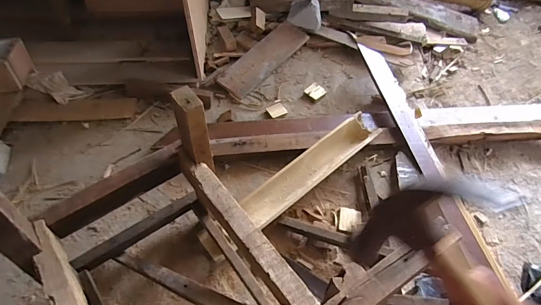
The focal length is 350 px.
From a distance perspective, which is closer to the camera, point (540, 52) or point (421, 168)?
point (421, 168)

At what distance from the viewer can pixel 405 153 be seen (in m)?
1.005

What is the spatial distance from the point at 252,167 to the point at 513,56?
3.911 feet

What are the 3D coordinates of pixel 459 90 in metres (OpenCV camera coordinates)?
(0.701, -0.229, 1.281)

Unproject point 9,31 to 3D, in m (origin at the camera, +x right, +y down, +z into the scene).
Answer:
(-0.968, -0.448, 1.279)

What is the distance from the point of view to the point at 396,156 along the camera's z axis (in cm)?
100.6

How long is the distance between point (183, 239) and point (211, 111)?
46.9 centimetres

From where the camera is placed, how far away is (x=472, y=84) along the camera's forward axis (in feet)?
4.272

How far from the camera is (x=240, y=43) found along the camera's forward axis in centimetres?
135.0

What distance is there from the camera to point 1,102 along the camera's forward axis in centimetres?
109.4

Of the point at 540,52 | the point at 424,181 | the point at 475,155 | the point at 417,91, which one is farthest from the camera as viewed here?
the point at 540,52

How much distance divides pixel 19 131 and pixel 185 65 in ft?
1.849

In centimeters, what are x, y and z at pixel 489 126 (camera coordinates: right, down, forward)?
(68.6, -8.0, 108.1)

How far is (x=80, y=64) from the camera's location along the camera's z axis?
1.225m

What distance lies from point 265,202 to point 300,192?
0.095 m

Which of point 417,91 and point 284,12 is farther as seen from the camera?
point 284,12

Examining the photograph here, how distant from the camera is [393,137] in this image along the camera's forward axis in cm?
103.9

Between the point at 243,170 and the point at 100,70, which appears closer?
the point at 243,170

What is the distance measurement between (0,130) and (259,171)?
789 mm

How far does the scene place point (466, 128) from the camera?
3.532ft

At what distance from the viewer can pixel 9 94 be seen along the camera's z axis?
111.0cm

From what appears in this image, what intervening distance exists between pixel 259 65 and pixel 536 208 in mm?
962

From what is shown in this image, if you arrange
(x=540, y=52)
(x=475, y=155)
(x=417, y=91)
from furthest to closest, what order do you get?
(x=540, y=52), (x=417, y=91), (x=475, y=155)
